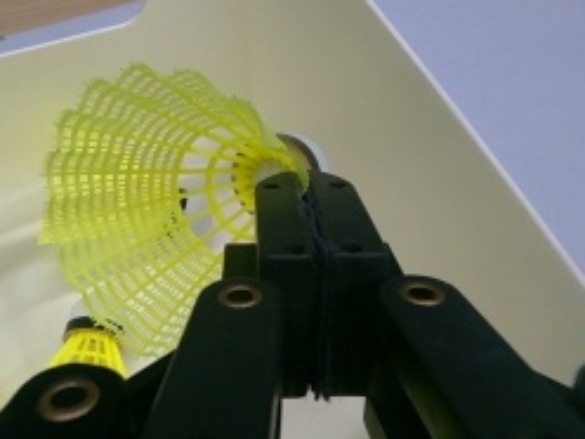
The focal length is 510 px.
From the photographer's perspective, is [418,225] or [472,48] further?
[472,48]

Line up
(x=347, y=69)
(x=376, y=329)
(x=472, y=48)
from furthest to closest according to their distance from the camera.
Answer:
(x=472, y=48)
(x=347, y=69)
(x=376, y=329)

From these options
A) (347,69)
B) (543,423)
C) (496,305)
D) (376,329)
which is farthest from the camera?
(347,69)

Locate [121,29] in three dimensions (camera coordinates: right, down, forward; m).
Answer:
(-0.075, -0.083, 0.223)

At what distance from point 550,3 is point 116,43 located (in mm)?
383

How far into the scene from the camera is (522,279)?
0.509 feet

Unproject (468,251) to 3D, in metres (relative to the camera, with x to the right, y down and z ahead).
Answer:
(0.058, 0.011, 0.172)

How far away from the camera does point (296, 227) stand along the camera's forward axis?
0.311ft

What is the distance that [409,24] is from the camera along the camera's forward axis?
1.311 ft

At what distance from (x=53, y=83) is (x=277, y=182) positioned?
0.506 ft

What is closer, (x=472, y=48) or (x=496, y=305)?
(x=496, y=305)

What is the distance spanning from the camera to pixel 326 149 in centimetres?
22.5

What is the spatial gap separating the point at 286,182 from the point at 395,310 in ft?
0.180

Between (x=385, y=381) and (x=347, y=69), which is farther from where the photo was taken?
(x=347, y=69)

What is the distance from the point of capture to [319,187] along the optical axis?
0.122m

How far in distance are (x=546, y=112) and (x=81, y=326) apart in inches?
13.68

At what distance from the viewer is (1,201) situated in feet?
0.831

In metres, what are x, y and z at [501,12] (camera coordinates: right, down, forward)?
(0.168, -0.167, 0.429)

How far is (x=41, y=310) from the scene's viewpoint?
0.243 m

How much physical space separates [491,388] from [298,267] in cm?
3.5

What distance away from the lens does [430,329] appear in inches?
2.80

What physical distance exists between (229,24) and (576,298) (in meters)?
0.181

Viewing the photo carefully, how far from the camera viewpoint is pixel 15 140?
0.236m
